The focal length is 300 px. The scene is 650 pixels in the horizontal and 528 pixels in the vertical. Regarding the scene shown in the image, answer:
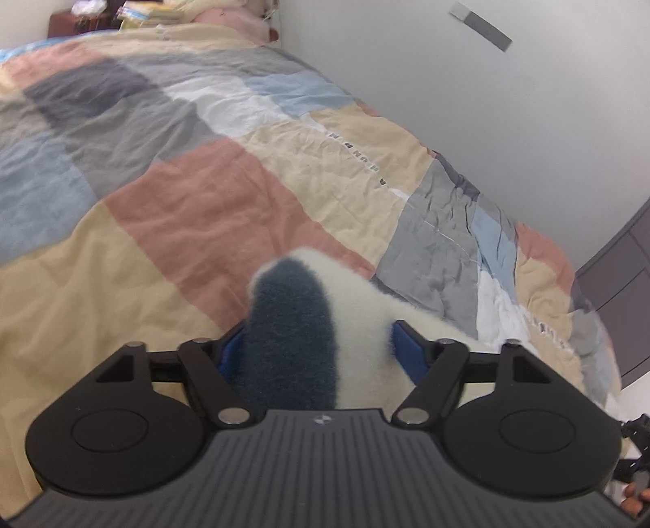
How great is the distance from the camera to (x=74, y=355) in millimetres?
128

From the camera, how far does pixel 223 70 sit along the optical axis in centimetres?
48.3

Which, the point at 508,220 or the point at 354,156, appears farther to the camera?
the point at 508,220

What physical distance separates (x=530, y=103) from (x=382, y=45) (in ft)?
2.759

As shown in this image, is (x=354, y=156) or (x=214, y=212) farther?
(x=354, y=156)

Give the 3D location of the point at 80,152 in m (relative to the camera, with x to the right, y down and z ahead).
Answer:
(-0.258, -0.108, 0.229)

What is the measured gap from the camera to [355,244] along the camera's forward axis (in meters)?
0.343

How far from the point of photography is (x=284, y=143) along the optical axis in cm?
40.8

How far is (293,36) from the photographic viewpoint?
1464 millimetres

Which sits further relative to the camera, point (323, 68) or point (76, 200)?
point (323, 68)

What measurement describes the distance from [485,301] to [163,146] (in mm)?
457

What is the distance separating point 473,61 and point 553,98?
18.52 inches

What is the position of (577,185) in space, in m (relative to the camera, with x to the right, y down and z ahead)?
(1.394, -0.383, 1.224)

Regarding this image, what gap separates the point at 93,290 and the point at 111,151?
177 millimetres

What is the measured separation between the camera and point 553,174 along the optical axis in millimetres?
1273

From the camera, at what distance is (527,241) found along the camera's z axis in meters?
0.656

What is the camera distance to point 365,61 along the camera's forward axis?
1.409 metres

